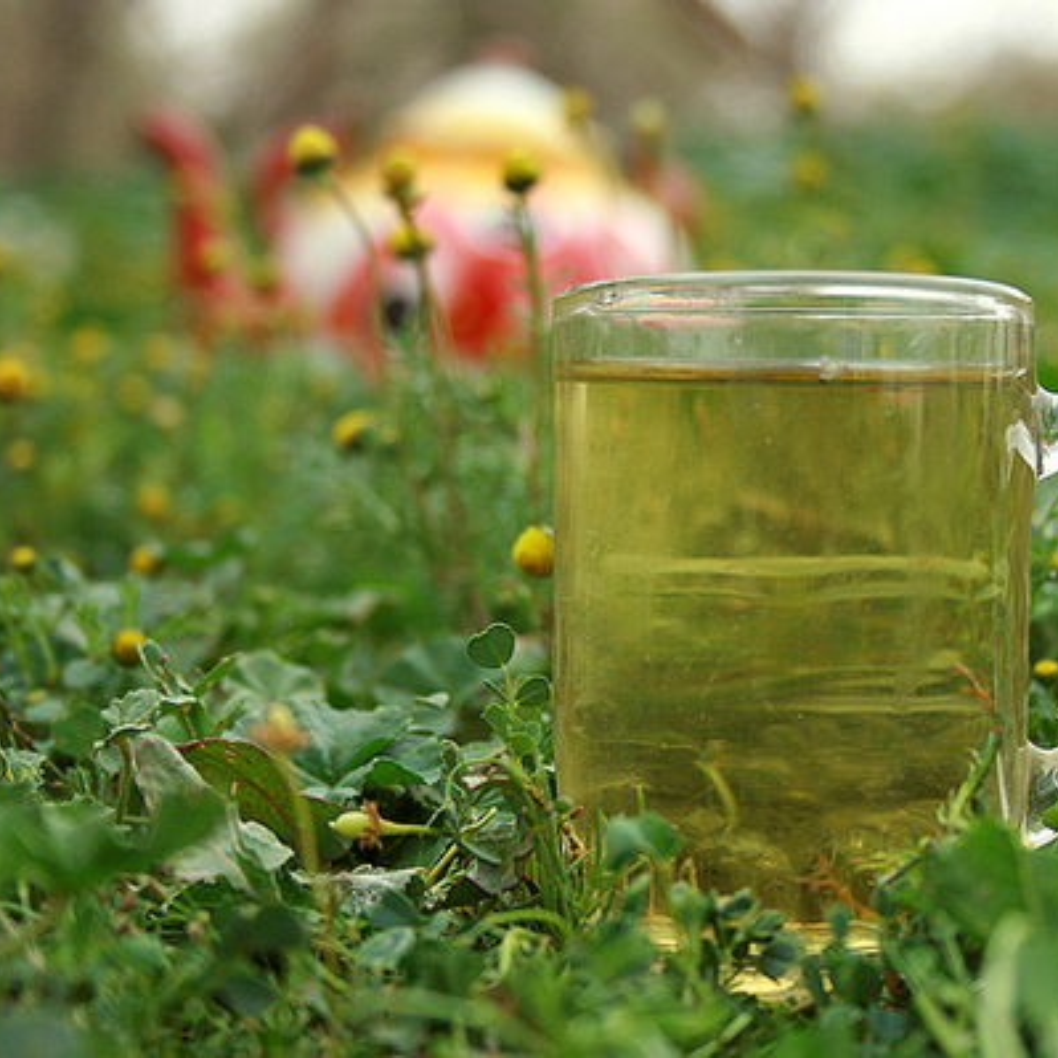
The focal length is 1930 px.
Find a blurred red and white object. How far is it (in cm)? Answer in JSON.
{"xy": [446, 210], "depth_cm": 71.0}
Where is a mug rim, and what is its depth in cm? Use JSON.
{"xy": [794, 295], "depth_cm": 30.0}
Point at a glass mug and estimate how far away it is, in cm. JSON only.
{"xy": [833, 563], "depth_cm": 30.1}
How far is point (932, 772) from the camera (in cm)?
30.8
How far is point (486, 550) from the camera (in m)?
0.45
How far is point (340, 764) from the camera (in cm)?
34.4
